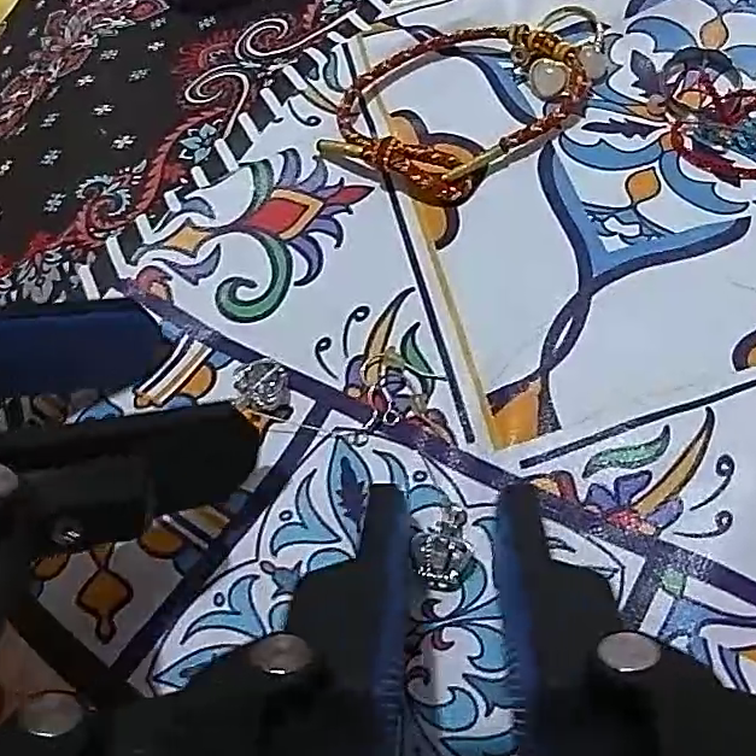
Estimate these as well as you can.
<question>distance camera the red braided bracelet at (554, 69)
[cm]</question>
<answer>The distance between the lens and the red braided bracelet at (554, 69) is 18.1 centimetres.</answer>
